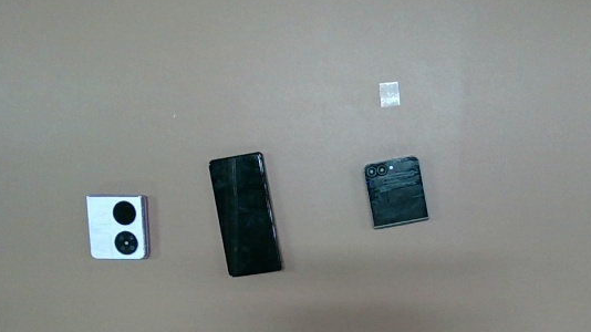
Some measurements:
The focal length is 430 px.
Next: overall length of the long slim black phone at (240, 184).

15.5 centimetres

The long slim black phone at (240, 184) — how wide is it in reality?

7.1 centimetres

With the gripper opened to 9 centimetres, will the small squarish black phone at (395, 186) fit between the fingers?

yes

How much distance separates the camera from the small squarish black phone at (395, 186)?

54.7 centimetres

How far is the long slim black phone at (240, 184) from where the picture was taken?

55.3 centimetres

